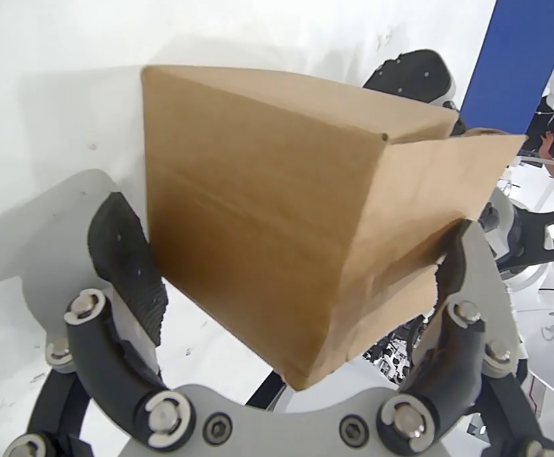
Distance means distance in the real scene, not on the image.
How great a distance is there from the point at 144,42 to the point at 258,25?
0.171ft

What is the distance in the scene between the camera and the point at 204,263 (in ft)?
0.362

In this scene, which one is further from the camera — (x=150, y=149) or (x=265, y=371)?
(x=265, y=371)

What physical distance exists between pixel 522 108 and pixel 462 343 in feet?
3.794

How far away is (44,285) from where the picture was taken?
8.5 centimetres

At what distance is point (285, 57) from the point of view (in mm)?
145

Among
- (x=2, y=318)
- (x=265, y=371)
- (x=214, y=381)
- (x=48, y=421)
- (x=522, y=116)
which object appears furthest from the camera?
(x=522, y=116)

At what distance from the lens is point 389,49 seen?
23.0 cm

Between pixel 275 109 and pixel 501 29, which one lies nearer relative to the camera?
pixel 275 109

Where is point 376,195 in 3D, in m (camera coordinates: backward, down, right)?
(-0.071, -0.007, 0.022)

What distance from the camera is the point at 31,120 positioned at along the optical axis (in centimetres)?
7.9

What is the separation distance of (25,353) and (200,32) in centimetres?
12.3

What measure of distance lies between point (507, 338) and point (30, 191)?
13.3 cm

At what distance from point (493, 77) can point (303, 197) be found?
3.747ft

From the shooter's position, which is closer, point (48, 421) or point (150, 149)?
point (48, 421)

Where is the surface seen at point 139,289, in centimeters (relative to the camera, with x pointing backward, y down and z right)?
(-10.0, 1.9, -4.2)

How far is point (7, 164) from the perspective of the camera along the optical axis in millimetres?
80

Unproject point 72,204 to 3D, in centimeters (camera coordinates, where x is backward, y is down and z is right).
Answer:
(-9.8, -0.7, -6.3)

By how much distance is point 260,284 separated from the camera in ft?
0.320

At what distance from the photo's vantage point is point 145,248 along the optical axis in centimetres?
11.1

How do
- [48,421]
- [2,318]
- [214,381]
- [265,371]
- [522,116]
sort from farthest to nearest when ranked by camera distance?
[522,116] → [265,371] → [214,381] → [2,318] → [48,421]

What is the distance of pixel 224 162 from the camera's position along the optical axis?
0.293 ft

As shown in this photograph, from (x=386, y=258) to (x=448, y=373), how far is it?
0.032m
